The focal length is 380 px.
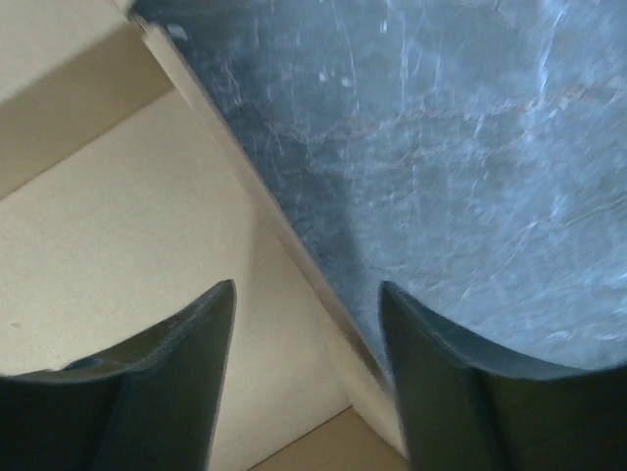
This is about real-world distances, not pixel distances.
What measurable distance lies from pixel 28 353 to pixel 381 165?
0.188m

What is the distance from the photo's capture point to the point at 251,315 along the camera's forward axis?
0.617 ft

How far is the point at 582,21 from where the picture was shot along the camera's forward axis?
179 mm

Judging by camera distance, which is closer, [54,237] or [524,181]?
[54,237]

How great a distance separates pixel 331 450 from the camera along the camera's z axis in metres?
0.192

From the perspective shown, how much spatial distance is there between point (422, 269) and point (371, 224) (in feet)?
0.120

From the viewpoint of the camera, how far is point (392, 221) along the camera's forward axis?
189 millimetres

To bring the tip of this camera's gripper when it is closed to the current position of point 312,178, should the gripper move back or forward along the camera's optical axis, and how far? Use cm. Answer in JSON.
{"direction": "forward", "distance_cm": 3.0}

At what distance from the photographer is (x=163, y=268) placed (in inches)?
7.02

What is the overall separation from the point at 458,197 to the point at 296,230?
0.082 m

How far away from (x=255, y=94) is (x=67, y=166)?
88 millimetres

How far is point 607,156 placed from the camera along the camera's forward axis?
195 mm

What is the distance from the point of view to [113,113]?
163 millimetres

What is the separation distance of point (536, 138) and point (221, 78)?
0.504 ft

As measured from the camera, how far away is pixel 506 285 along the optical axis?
20.4cm

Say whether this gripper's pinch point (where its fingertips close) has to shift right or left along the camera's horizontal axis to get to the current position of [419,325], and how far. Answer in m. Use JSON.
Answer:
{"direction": "right", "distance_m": 0.030}

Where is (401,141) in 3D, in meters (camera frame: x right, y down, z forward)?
(0.042, -0.045, 0.181)

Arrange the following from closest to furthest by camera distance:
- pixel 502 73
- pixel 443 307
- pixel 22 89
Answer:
1. pixel 22 89
2. pixel 502 73
3. pixel 443 307

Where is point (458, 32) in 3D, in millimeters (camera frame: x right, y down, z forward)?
(67, -93, 173)

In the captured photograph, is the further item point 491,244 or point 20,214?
point 491,244

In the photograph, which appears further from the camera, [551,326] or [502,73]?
[551,326]

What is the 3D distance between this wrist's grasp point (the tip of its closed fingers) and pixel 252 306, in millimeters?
49

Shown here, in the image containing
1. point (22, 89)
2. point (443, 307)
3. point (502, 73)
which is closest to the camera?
point (22, 89)

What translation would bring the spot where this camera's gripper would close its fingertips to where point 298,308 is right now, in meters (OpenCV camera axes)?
(-0.005, 0.015, 0.041)

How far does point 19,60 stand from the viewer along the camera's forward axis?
0.155 m

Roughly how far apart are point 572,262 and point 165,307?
0.702 ft

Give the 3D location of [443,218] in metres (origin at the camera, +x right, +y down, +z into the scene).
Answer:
(0.066, -0.009, 0.192)
